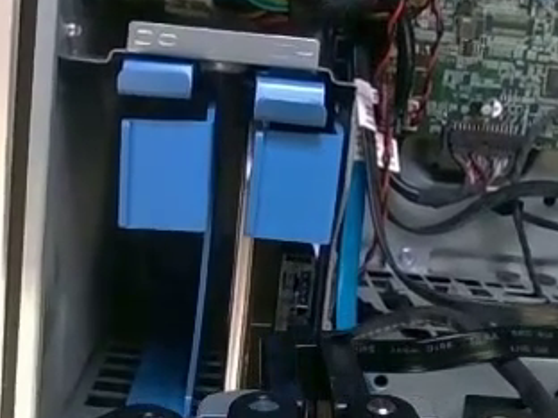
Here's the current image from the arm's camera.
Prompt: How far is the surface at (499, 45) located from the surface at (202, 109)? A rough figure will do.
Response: Estimated: 18 cm.

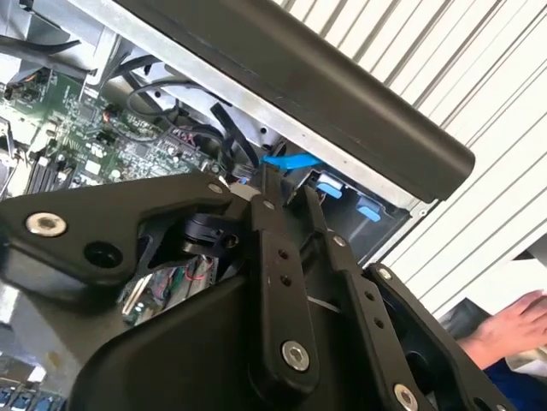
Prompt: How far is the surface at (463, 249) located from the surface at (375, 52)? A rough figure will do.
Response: Estimated: 28 cm.

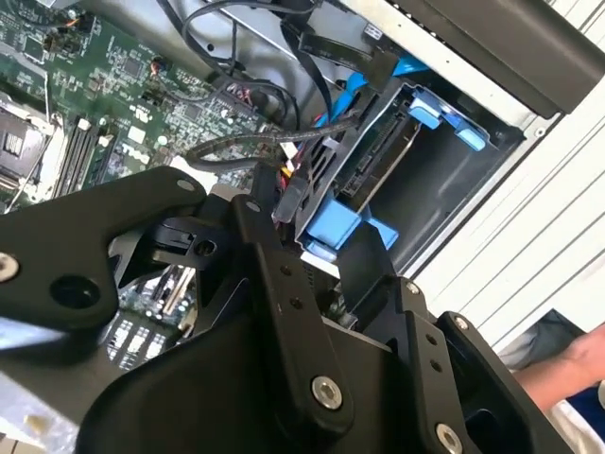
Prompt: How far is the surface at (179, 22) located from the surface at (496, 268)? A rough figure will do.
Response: Estimated: 41 cm.

